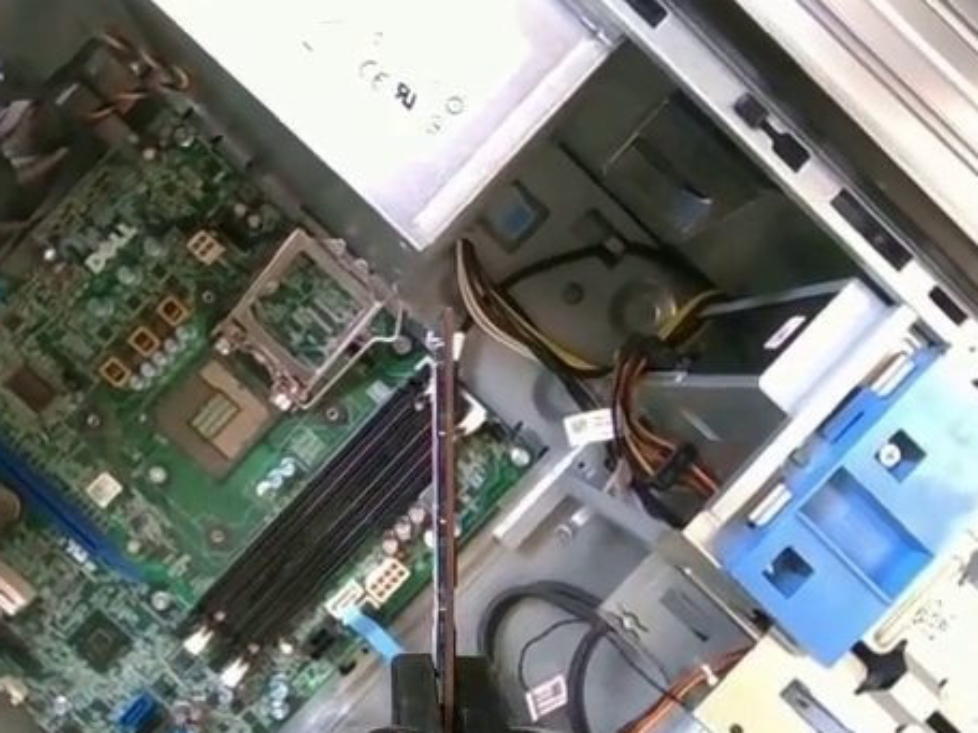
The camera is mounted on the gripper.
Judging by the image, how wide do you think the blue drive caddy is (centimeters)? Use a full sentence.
To grasp the blue drive caddy, the gripper must open about 4.5 cm.
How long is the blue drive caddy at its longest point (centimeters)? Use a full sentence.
The span of the blue drive caddy along its longest direction is 8.1 cm.
